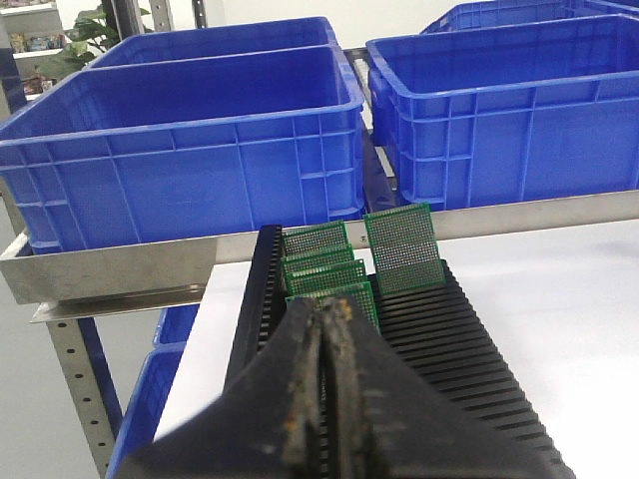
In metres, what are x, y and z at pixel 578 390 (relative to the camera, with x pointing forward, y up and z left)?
(0.354, -0.124, -0.185)

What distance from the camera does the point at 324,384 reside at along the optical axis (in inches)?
4.44

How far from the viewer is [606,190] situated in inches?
23.75

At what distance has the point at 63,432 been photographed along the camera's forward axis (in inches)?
56.16

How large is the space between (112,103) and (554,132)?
66.3cm

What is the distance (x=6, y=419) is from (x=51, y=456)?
11.10 inches

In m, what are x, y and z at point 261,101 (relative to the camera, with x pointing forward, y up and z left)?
(0.820, 0.194, 0.099)

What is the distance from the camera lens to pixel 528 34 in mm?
792

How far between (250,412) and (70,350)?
0.832m

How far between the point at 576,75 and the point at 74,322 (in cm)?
90.2

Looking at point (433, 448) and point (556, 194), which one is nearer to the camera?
point (433, 448)

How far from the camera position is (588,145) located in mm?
569

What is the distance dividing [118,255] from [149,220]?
0.196ft

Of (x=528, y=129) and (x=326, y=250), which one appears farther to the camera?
(x=528, y=129)

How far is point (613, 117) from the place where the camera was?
55.3 centimetres

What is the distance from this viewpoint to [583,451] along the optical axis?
307 millimetres

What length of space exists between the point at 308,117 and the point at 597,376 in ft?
1.160

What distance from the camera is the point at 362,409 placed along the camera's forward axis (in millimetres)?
72

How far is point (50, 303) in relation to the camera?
654 mm

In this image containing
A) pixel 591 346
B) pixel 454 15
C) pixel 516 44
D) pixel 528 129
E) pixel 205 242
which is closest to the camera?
pixel 591 346

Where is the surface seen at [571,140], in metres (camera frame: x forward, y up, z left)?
(0.565, 0.088, -0.288)

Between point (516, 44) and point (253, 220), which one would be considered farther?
point (516, 44)

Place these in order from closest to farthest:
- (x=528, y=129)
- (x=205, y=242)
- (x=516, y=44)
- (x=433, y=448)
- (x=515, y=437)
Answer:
(x=433, y=448) < (x=515, y=437) < (x=528, y=129) < (x=205, y=242) < (x=516, y=44)
